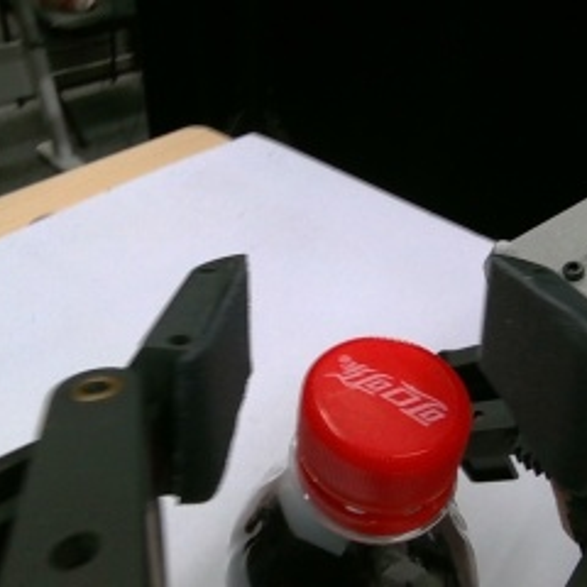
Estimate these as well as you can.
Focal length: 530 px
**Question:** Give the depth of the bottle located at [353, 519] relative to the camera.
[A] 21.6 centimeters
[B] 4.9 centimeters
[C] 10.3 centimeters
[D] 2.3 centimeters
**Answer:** [C] 10.3 centimeters

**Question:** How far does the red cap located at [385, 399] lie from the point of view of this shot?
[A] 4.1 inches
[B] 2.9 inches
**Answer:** [A] 4.1 inches

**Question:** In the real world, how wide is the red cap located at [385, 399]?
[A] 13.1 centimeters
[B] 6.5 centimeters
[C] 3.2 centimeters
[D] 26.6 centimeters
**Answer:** [C] 3.2 centimeters

